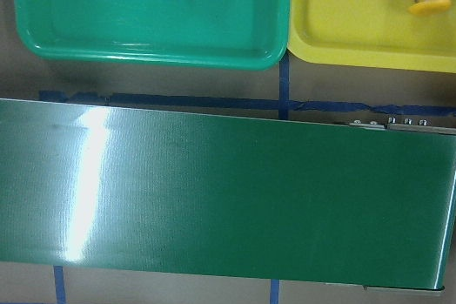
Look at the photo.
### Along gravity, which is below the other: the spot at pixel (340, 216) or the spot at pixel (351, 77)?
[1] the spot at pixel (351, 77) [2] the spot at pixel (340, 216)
1

